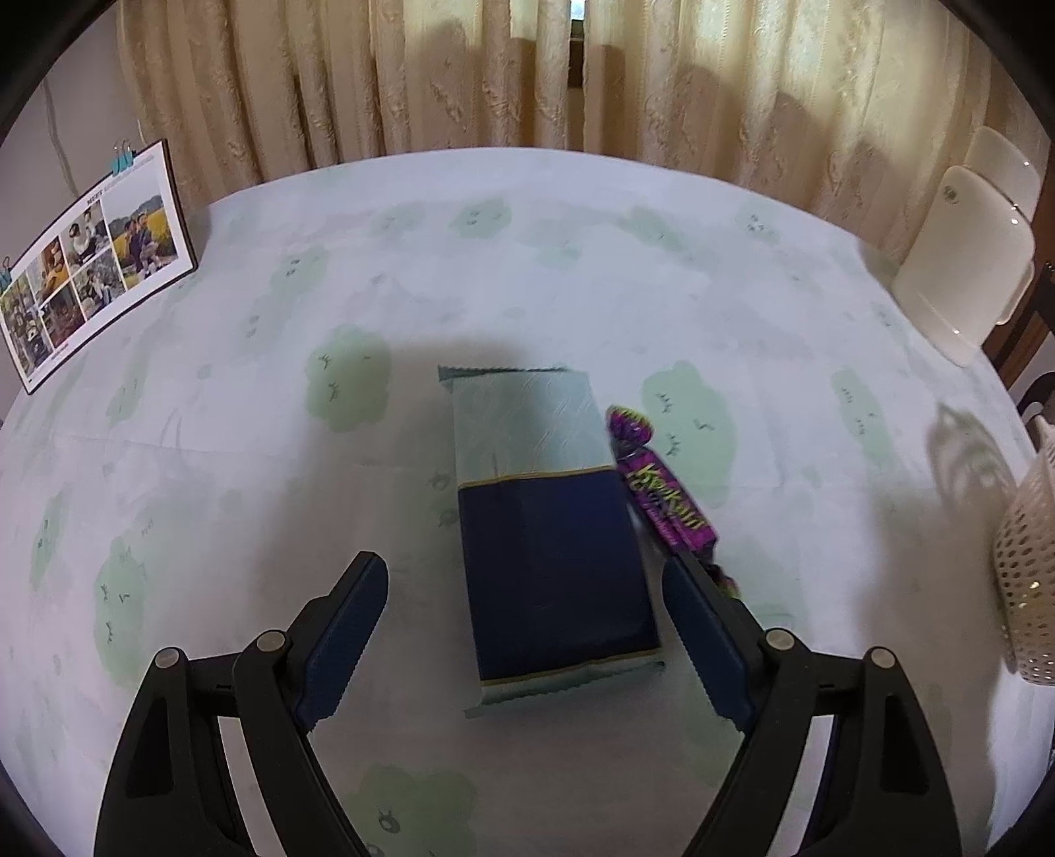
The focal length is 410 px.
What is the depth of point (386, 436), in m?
0.15
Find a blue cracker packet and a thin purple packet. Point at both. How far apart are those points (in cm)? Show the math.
Blue cracker packet: pixel (554, 575), depth ≈ 11.0 cm
Thin purple packet: pixel (661, 498), depth ≈ 13.0 cm
Gap in the image plane ≈ 4.2 cm
Depth gap = 13.0 - 11.0 = 2.0 cm
Distance = √(gap in the image plane² + depth gap²) = √(4.2² + 2.0²) = 4.7 cm
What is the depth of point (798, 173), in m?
0.56
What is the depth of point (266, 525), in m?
0.13
